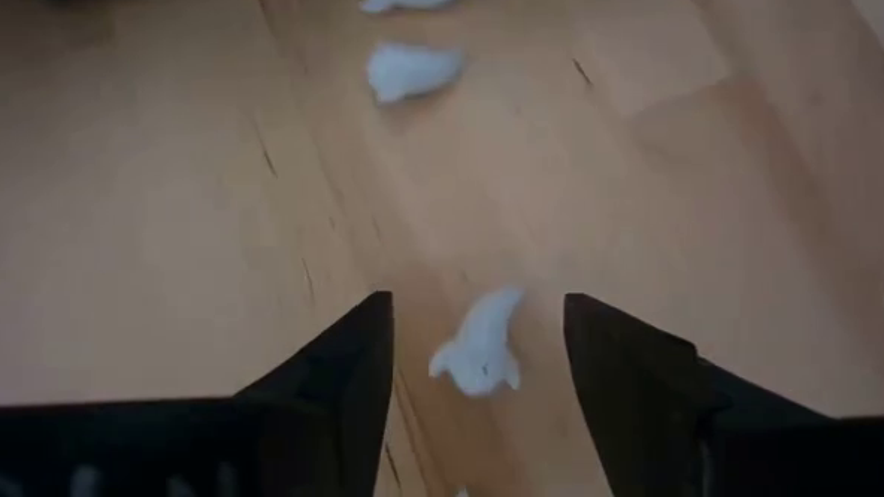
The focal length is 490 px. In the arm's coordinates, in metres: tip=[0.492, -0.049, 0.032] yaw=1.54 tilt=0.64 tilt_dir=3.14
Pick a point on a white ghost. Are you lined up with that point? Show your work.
White ghost: pixel (477, 360)
Where the gripper would land if it went straight down: (495, 328)
Error right in the image ≈ -0.006 m
Error up in the image ≈ -0.009 m
Image right, in the arm's axes = (cos(yaw), sin(yaw)) = (cos(1.54), sin(1.54)) = (0.031, 1.000)
Image up, in the arm's axes = (-sin(yaw), cos(yaw)) = (-1.000, 0.031)
Move = error right × image right + error up × image up = -0.006 × (0.031, 1.000) + (-0.009) × (-1.000, 0.031) = (0.009, -0.006) m
New position = tip + move = (0.492, -0.049) + (0.009, -0.006) = (0.501, -0.055) m
Distance to move = √(0.009² + (-0.006)²) = 0.011 m
Lined up (within 0.02 m)? 0.011 < 0.02, so yes
